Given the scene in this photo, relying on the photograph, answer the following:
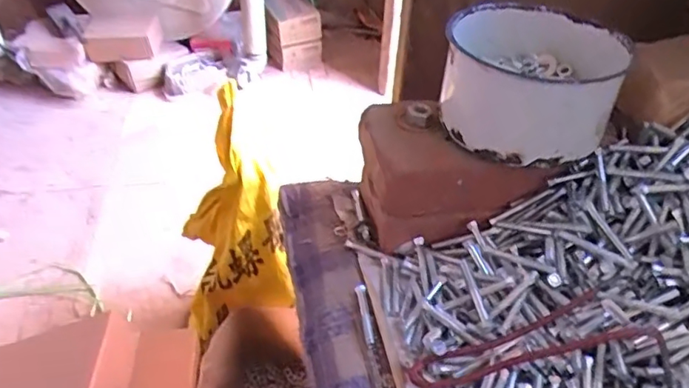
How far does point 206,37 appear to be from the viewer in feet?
5.22

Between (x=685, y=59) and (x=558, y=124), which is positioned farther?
(x=685, y=59)

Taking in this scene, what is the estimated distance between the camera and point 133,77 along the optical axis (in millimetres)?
1528

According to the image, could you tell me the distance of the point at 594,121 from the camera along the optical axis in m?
0.42

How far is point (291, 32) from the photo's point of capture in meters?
1.55

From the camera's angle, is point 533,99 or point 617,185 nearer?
point 533,99

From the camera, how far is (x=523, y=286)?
405 mm

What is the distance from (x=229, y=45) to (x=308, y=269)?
4.083ft

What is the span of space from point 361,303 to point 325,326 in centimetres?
3.4

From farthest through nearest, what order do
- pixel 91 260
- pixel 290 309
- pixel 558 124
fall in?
pixel 91 260 > pixel 290 309 > pixel 558 124

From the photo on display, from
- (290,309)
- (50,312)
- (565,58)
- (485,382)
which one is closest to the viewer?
(485,382)

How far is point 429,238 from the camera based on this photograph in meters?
0.48

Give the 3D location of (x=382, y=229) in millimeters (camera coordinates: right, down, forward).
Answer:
(35, 32, 492)

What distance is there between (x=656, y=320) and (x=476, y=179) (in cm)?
16.2

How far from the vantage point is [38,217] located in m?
1.18

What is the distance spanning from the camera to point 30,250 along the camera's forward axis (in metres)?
1.11

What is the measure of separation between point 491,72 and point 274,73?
4.030 ft

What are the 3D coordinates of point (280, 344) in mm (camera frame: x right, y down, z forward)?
(-93, 220, 799)

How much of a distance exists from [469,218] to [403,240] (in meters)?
0.06

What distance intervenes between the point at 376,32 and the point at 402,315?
1504 millimetres

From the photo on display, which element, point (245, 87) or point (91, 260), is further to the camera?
point (245, 87)

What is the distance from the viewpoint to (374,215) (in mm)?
517

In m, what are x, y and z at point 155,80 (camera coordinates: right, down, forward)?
(-0.533, -0.319, 1.535)
